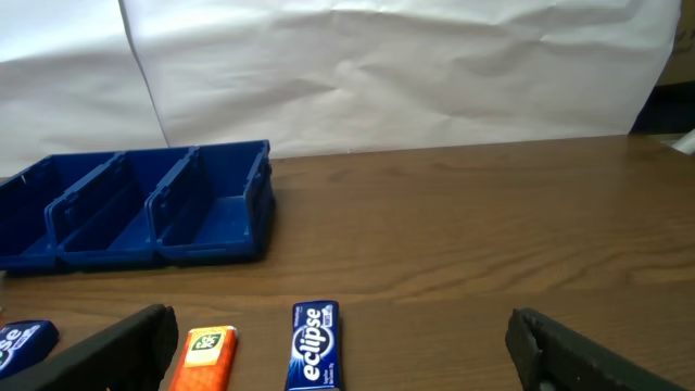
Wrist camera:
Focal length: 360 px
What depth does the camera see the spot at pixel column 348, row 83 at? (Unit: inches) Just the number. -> 22.0
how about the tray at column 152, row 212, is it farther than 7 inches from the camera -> Yes
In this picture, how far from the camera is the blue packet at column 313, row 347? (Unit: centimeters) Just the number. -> 26.1
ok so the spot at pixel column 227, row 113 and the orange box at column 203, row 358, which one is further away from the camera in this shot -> spot at pixel column 227, row 113
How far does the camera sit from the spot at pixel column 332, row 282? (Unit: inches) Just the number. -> 13.8
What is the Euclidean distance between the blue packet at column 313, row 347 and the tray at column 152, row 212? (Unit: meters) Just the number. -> 0.213
